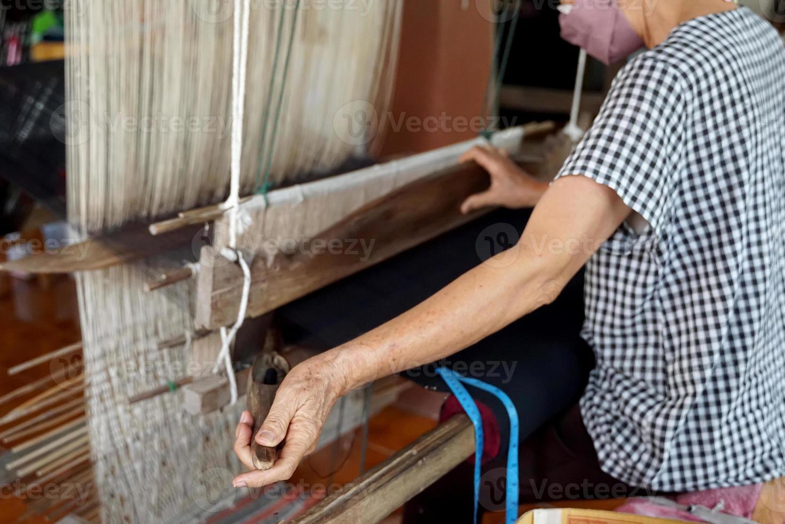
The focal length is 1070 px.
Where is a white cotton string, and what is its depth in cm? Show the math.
Position in the image: (236, 326)
Endpoints: (232, 403), (241, 255)
Size in pixels = √((241 - 232)² + (403 - 255)²) = 148 px
Real size ≈ 20.0 cm
Depth = focal length · real size / size in pixels = 1070 · 20.0 / 148 = 144.6 cm
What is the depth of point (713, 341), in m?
1.386
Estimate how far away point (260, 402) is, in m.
1.242
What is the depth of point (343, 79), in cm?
176.3
